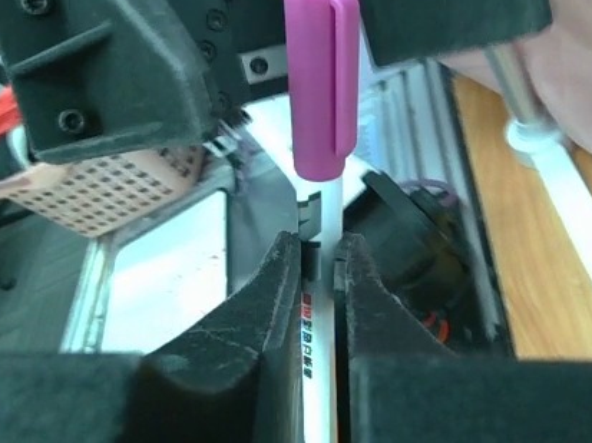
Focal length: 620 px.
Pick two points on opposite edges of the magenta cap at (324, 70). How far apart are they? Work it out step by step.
Physical size ≈ 1.3 cm
Edge pixels: (289, 72), (357, 69)
Size in the image = sqrt((357 - 289)^2 + (72 - 69)^2) = 68 px
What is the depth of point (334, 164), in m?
0.12
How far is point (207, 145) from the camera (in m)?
0.82
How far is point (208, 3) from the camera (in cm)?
17.7
